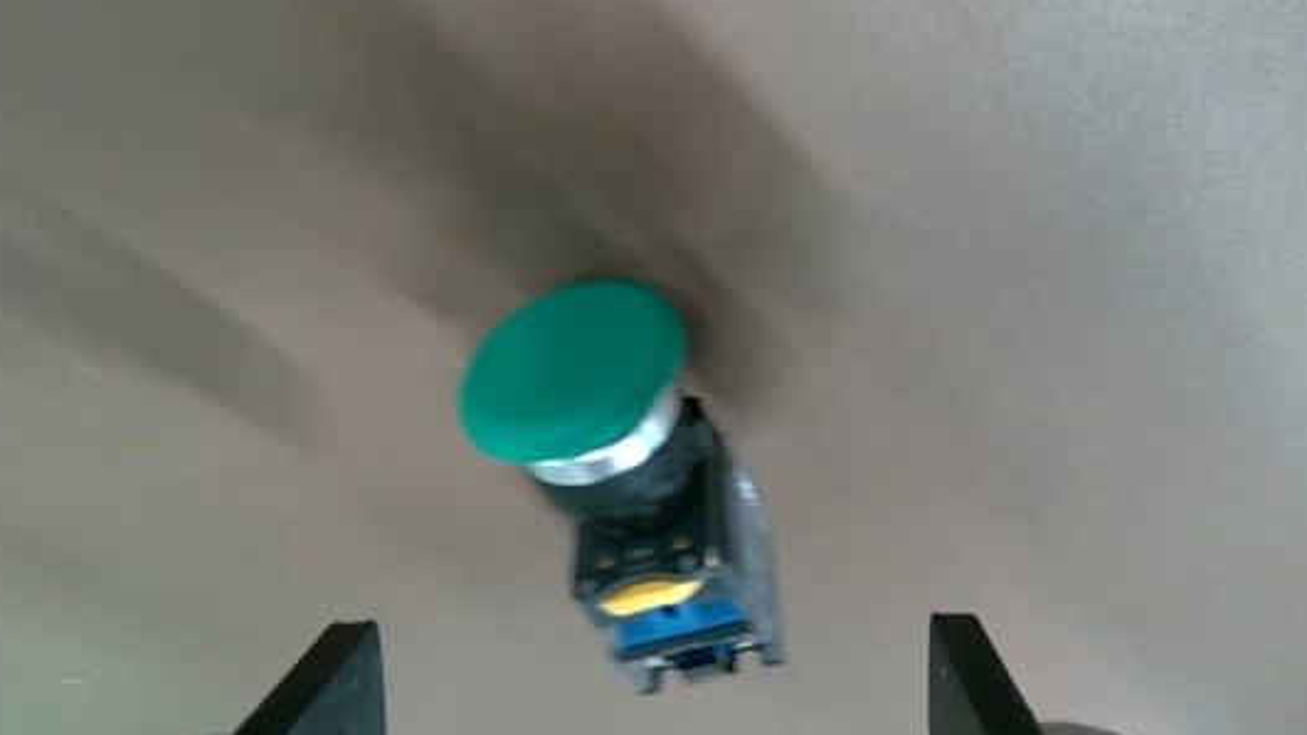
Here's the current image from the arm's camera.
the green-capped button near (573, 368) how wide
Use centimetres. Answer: about 3.8 cm
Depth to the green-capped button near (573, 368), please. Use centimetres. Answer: about 15.4 cm
